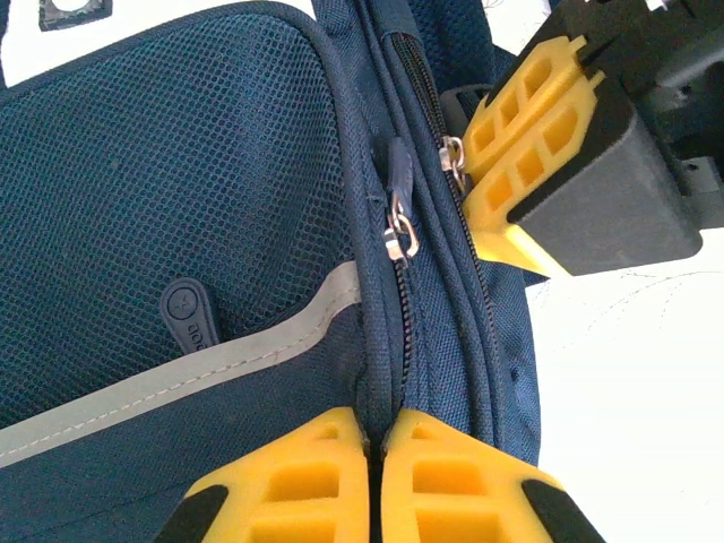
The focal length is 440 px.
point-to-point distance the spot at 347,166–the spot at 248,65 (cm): 5
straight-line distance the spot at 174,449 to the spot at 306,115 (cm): 10
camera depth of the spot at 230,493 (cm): 6
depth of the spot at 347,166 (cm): 10
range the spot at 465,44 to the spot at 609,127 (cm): 10
